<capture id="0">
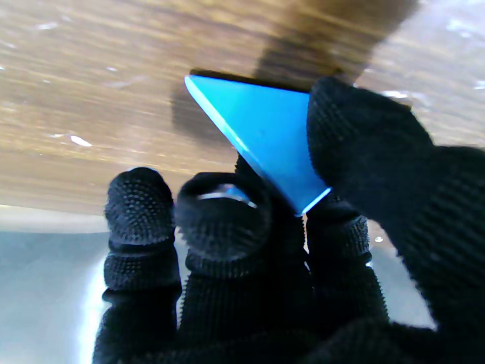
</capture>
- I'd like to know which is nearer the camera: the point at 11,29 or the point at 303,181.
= point at 11,29
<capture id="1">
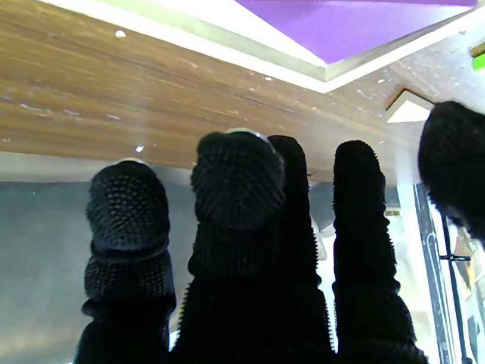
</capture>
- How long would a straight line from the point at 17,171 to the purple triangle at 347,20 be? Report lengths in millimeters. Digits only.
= 335
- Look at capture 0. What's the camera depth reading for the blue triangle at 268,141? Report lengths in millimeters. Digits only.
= 92
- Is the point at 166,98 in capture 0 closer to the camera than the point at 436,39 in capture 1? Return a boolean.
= True
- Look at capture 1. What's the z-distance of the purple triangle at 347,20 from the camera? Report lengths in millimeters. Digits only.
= 128
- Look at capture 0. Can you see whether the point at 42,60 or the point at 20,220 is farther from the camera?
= point at 20,220
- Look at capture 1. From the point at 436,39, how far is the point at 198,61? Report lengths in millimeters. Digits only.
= 114
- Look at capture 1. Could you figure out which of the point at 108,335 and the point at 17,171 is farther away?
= point at 17,171
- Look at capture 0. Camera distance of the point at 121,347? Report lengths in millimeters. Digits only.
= 96
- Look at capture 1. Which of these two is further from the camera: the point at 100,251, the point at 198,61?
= point at 198,61
